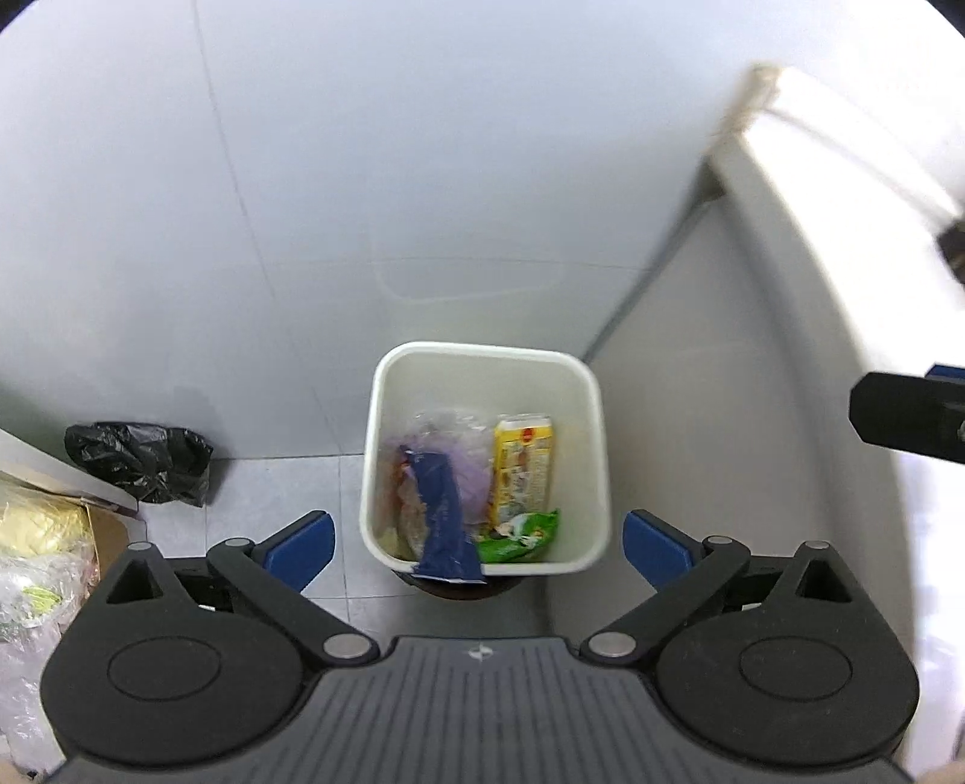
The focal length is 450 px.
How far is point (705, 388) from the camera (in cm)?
32.4
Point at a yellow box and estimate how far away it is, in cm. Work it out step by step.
Pixel: (523, 465)
Opposite edges: (519, 514), (525, 414)
Size in pixels = √((525 - 519)² + (514 - 414)²) = 100 px
True size ≈ 11.9 cm
Depth = focal length × true size / size in pixels = 450 × 11.9 / 100 = 53.5 cm
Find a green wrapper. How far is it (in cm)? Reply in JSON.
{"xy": [522, 531], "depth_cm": 48.8}
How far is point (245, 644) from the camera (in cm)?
5.4
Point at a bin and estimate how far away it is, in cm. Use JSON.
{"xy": [386, 386], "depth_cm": 43.5}
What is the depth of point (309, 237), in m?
0.303
